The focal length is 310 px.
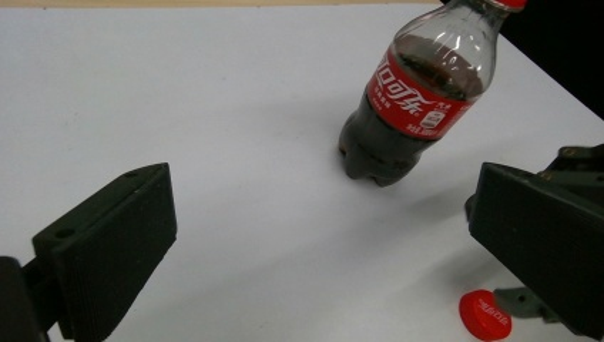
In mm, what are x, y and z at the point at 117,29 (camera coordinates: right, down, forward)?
(-163, -126, 271)

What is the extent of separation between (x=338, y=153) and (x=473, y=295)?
0.141 meters

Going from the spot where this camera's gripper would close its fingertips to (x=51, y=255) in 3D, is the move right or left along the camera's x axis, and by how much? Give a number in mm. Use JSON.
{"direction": "left", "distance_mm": 54}

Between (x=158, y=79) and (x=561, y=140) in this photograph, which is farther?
(x=561, y=140)

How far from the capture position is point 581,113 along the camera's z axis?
420mm

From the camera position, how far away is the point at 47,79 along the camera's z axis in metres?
0.222

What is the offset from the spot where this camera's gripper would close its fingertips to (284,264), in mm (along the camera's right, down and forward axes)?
(-21, 56, 82)

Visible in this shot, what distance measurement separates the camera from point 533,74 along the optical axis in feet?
1.463

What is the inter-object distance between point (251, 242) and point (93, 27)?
0.770 ft

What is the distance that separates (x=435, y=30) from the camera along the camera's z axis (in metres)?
0.168

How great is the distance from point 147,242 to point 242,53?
0.258 metres

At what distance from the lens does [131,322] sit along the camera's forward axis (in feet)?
0.507

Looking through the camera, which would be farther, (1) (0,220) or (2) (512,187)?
(1) (0,220)

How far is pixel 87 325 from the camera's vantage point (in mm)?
60

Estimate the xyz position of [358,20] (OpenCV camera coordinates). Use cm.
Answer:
(7.2, -19.4, 39.7)

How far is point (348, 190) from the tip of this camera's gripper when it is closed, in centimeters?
13.1

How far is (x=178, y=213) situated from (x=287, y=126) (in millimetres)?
113

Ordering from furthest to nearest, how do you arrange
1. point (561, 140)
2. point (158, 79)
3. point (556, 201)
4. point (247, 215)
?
point (561, 140), point (158, 79), point (247, 215), point (556, 201)

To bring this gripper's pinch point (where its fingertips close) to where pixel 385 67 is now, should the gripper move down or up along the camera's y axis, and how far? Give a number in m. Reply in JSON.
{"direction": "up", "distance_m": 0.065}

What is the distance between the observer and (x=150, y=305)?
161mm

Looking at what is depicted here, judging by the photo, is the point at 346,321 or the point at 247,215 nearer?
the point at 346,321

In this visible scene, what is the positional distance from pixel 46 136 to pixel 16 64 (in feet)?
0.236

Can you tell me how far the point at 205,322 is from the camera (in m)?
0.163

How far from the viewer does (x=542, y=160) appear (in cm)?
33.4

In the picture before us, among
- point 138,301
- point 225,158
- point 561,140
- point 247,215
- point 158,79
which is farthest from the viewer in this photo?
point 561,140

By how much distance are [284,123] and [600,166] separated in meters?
0.207

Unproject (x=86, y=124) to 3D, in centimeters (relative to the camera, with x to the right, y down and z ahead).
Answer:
(-14.8, -3.2, 21.0)
